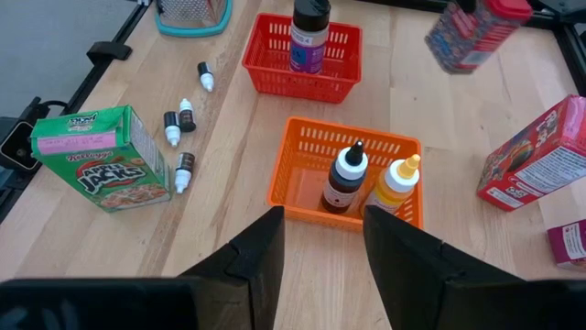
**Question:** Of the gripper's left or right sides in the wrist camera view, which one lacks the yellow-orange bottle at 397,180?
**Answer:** left

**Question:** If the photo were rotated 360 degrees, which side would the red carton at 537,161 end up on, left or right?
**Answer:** right

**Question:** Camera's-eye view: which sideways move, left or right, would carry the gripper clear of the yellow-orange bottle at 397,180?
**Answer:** left

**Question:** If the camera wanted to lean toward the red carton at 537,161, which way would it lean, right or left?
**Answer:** right

